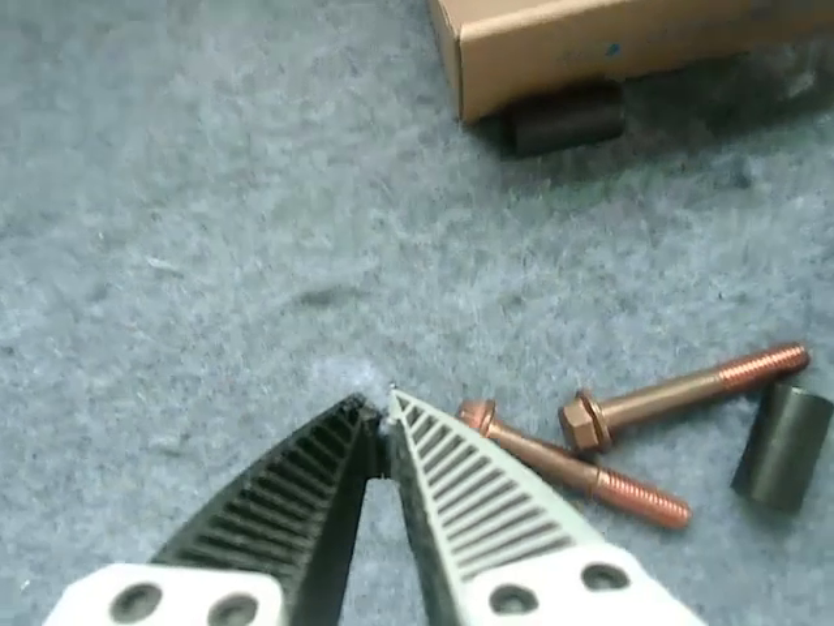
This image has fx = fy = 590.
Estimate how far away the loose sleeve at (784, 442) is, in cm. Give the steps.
Actual size ≈ 3.5 cm
Edges: (762, 506), (803, 389)
Size in pixels = sqrt((803 - 762)^2 + (506 - 389)^2) = 124 px
Depth = focal length * actual size / size in pixels = 590 * 3.5 / 124 = 16.7 cm
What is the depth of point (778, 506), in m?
0.163
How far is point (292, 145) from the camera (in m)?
0.208
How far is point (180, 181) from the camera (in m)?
0.211
